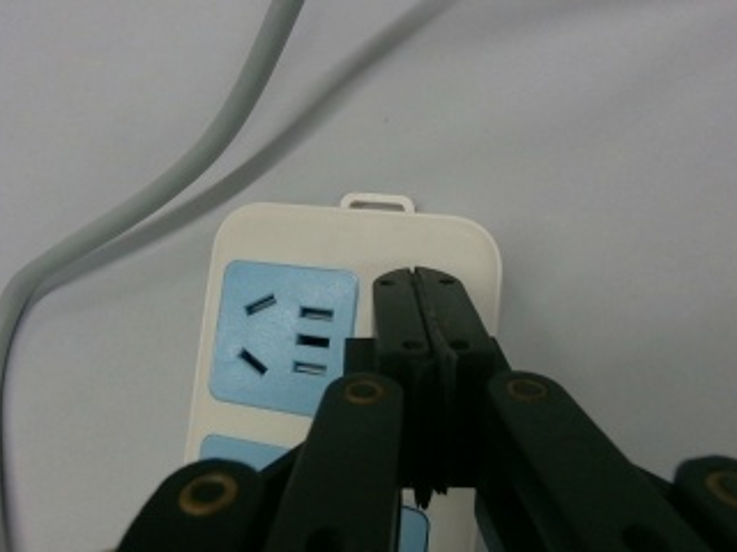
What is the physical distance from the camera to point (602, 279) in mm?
130

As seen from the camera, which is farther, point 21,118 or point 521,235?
point 21,118

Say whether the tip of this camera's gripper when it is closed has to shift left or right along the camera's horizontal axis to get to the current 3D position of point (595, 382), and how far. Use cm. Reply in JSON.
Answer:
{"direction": "right", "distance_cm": 4.8}

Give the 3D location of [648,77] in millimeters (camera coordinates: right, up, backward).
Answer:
(75, 53, -132)

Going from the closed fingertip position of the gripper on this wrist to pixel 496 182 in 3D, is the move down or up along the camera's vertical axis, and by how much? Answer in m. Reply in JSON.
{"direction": "up", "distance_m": 0.034}

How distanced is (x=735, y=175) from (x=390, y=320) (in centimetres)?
10.4

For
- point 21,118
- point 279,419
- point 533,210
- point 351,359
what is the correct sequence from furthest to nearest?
point 21,118 → point 533,210 → point 279,419 → point 351,359

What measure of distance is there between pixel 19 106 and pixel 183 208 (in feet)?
0.269

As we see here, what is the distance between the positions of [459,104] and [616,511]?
119 mm

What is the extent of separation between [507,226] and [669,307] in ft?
0.148

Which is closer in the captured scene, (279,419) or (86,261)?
(279,419)

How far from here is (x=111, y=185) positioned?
0.558 ft

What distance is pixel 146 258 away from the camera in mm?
163

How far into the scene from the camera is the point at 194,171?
15.9 cm

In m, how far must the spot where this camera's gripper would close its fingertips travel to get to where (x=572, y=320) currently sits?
0.046

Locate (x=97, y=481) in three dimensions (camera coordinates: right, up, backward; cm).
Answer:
(-8.6, -6.6, -15.9)

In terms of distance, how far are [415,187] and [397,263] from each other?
3.9cm

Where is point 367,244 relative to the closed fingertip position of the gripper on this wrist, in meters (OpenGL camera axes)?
(-0.011, 0.015, -0.002)

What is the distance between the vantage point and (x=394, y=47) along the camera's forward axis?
0.493ft

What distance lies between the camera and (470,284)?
0.108m

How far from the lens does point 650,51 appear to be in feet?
0.436

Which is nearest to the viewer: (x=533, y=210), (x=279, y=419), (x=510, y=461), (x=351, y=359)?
(x=510, y=461)

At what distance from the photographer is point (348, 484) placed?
0.055 meters

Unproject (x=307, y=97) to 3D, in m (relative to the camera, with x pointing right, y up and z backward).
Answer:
(-0.019, 0.055, -0.155)

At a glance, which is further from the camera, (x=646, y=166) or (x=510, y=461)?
(x=646, y=166)

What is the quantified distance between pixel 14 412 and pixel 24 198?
0.075m

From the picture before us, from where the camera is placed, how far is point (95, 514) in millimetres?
158
